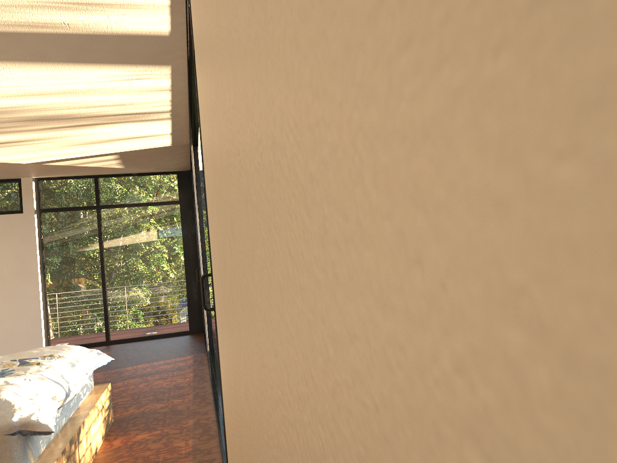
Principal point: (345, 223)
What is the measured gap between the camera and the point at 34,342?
7.36m

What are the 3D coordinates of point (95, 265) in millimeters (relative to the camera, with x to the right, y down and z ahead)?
(-3640, 611, 7743)

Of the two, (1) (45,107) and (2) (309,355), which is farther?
(1) (45,107)

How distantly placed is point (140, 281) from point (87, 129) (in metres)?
3.57

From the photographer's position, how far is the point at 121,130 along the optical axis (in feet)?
16.8

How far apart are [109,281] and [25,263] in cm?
110

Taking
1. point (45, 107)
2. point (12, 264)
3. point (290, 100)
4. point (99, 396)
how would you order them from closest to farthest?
point (290, 100) → point (99, 396) → point (45, 107) → point (12, 264)

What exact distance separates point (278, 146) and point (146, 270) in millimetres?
8225

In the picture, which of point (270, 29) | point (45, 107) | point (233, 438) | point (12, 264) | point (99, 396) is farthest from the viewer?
point (12, 264)

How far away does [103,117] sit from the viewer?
4.59 meters

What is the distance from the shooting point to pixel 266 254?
355 mm

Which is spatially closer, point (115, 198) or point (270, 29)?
point (270, 29)

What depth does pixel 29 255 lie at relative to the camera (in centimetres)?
742

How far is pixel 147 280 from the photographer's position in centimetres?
792

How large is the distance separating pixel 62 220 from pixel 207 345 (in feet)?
10.4

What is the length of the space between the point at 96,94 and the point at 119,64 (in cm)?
60

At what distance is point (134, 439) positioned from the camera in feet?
10.9

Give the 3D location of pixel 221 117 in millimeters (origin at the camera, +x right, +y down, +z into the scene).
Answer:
(-154, -131, 662)

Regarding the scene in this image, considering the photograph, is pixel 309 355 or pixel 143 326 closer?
pixel 309 355

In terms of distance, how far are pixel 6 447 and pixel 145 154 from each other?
4.72 metres

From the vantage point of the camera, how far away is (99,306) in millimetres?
7717

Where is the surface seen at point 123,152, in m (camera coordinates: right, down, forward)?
(-2.50, -0.80, 6.01)

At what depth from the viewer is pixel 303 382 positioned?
261 mm
